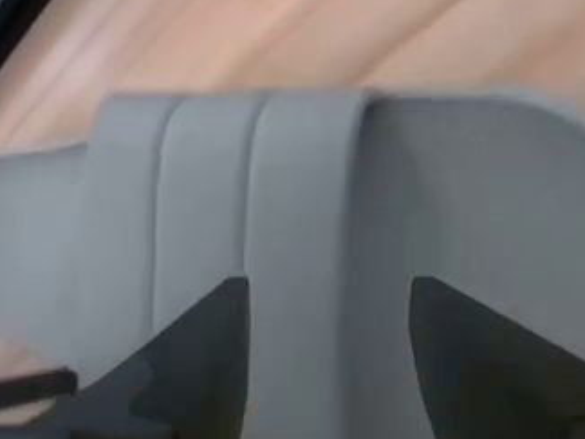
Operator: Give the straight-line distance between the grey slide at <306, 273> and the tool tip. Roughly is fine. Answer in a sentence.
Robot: The grey slide at <306, 273> is 3 centimetres away.
